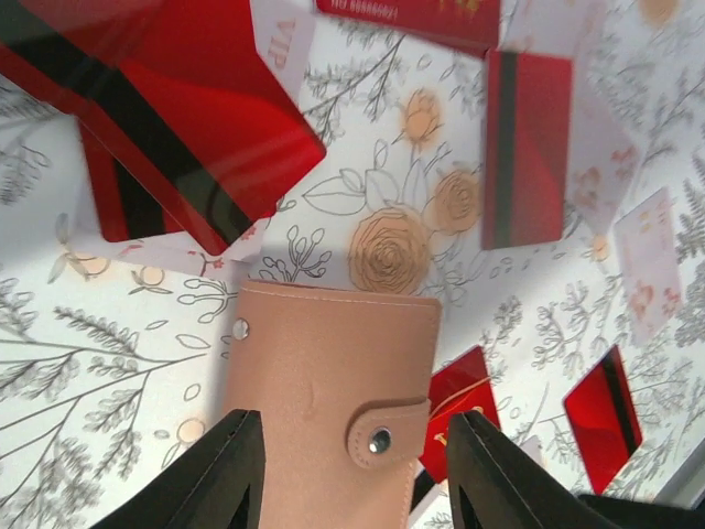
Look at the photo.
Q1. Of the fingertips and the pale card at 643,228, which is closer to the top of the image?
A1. the pale card at 643,228

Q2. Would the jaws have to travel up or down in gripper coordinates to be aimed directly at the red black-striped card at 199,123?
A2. up

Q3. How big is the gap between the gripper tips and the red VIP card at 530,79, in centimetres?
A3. 18.5 centimetres

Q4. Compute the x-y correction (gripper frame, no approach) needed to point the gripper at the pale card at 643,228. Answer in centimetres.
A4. right: 16.7 centimetres and down: 2.6 centimetres

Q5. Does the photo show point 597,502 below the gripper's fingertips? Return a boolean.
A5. true

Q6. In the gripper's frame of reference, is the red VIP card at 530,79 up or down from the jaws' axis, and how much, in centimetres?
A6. up: 5.6 centimetres

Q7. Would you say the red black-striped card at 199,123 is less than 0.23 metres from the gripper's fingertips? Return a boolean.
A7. true

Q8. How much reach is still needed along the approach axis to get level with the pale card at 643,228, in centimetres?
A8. 18.8 centimetres

